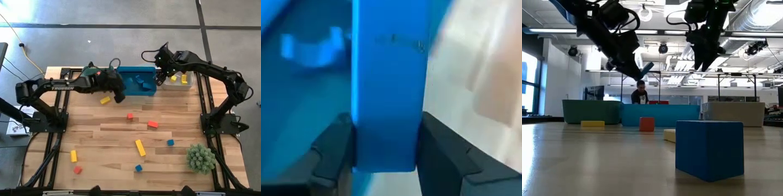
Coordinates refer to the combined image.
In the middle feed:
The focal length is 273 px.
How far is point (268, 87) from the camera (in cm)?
28.2
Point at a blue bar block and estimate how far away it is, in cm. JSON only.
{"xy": [393, 52], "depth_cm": 8.5}
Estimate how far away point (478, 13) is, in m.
0.328
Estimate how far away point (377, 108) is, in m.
0.090
